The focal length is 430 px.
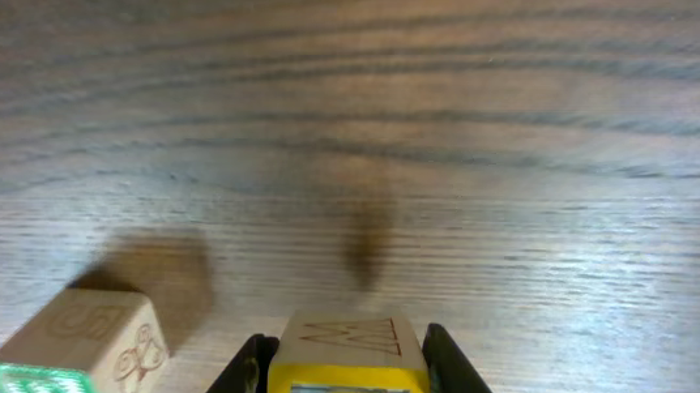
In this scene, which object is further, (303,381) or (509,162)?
(509,162)

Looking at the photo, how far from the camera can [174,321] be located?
0.131 m

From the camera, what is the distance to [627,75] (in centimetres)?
8.5

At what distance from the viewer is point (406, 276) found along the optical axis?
4.46 inches

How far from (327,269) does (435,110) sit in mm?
51

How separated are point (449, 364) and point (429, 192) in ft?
0.135

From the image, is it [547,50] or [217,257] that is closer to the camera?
[547,50]

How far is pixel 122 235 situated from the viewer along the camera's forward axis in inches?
4.65

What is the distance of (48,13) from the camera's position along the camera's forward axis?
0.092 meters

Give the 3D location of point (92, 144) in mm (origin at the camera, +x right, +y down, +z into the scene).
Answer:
(-66, -13, 106)

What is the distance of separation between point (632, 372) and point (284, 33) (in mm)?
129

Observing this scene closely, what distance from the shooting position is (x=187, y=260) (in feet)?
0.392

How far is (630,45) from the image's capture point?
0.083m

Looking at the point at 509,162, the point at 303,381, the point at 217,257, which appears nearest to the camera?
the point at 303,381

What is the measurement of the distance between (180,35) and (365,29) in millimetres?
40

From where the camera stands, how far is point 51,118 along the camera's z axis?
0.340 ft

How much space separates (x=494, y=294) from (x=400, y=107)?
2.22 inches

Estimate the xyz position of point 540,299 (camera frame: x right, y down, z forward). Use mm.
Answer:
(50, 27, 112)

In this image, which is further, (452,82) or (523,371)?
(523,371)

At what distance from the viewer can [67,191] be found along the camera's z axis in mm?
113

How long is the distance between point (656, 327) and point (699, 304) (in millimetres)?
11

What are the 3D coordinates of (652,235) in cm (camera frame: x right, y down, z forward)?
(7.1, 0.9, 10.0)

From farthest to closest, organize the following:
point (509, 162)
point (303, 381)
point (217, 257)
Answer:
point (217, 257)
point (509, 162)
point (303, 381)
